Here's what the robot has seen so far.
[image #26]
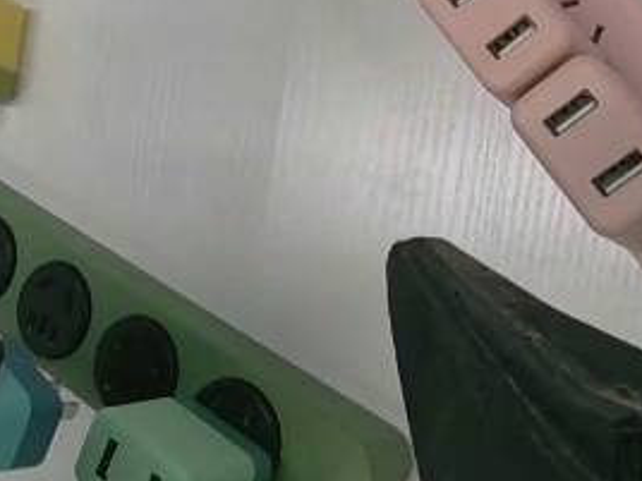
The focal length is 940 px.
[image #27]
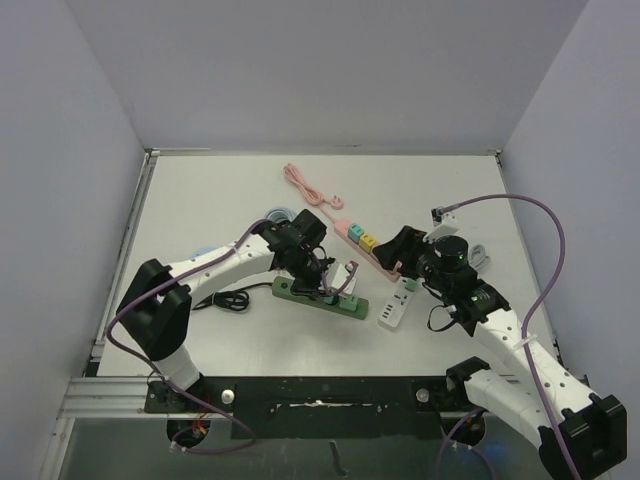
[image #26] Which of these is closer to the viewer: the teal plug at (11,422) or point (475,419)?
point (475,419)
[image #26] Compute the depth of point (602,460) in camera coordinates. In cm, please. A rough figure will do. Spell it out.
eight centimetres
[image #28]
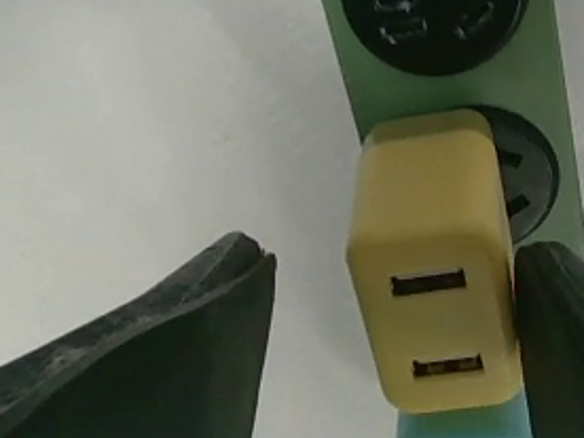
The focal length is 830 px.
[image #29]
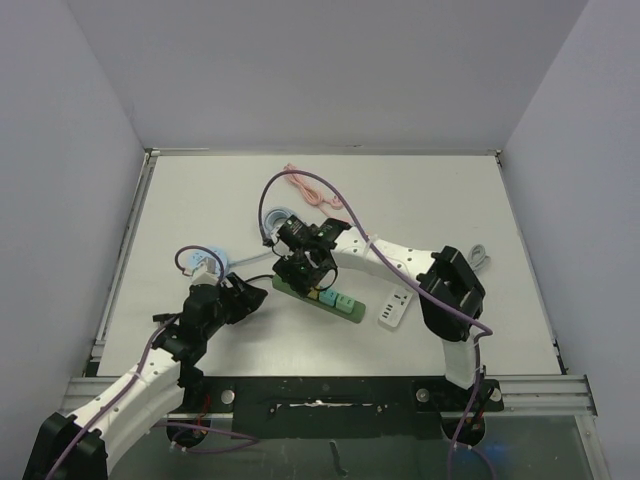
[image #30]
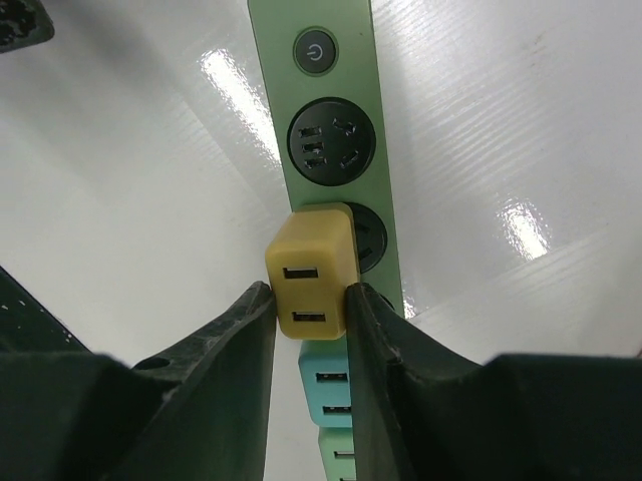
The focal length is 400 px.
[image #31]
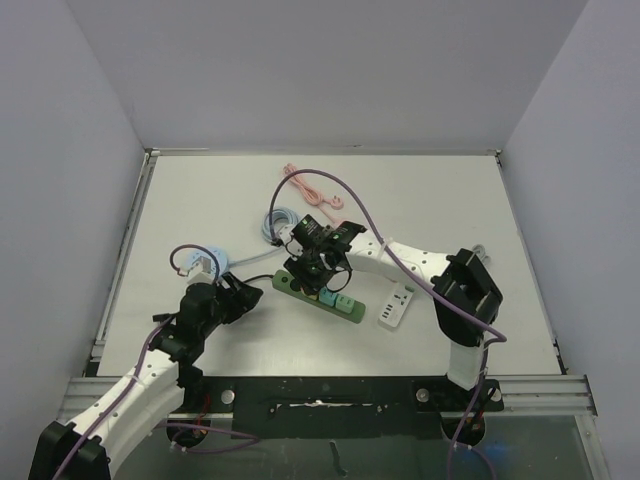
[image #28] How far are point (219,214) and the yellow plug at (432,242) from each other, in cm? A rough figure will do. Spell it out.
eleven centimetres
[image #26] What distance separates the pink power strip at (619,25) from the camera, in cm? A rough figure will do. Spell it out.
twenty-seven centimetres
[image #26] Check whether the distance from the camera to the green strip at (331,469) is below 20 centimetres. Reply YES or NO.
NO
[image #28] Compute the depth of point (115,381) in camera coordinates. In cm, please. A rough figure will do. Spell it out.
eight centimetres
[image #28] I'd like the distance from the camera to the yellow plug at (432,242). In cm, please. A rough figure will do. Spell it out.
thirteen centimetres
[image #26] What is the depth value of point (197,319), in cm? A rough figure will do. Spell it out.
thirty-three centimetres
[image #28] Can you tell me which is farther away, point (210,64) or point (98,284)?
point (98,284)
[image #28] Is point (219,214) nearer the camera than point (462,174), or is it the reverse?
point (462,174)
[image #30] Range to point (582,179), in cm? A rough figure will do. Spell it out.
eighteen centimetres
